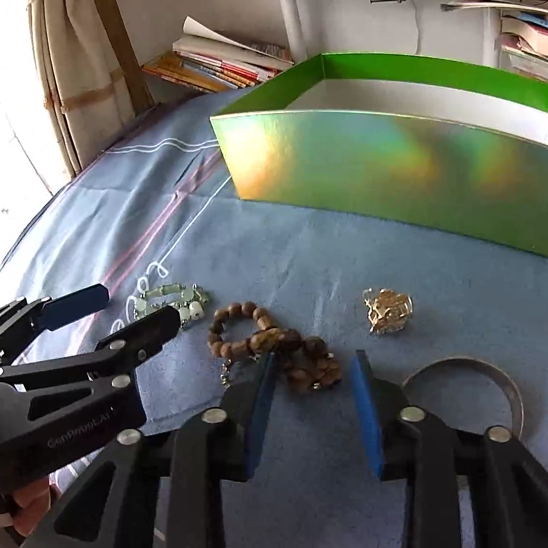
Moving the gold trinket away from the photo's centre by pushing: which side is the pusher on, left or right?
Left.
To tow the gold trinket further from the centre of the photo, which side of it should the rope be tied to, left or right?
Right.
